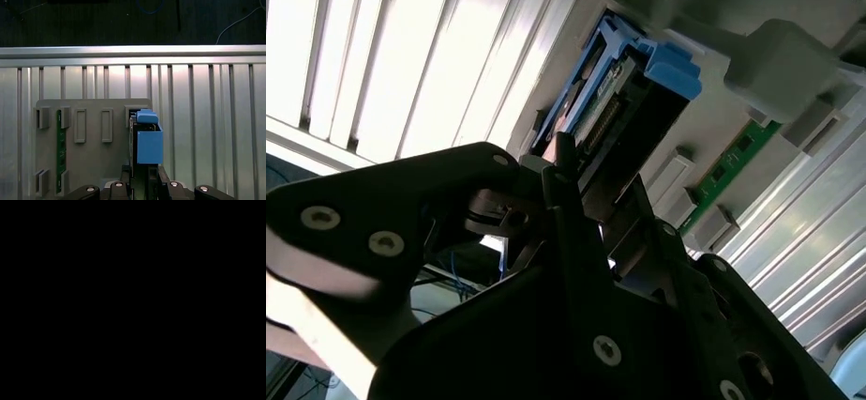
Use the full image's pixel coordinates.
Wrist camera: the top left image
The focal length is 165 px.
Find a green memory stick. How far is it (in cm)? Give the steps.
Position in the image: (61, 154)
Endpoints: (61, 110), (61, 191)
Size in pixels = 191 - 110 = 81 px
Actual size ≈ 13.4 cm
Depth = focal length * actual size / size in pixels = 165 * 13.4 / 81 = 27.3 cm
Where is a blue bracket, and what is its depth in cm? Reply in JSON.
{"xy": [148, 145], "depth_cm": 12.4}
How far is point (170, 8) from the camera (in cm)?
114.3
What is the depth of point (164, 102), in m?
0.307
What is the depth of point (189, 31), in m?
1.144
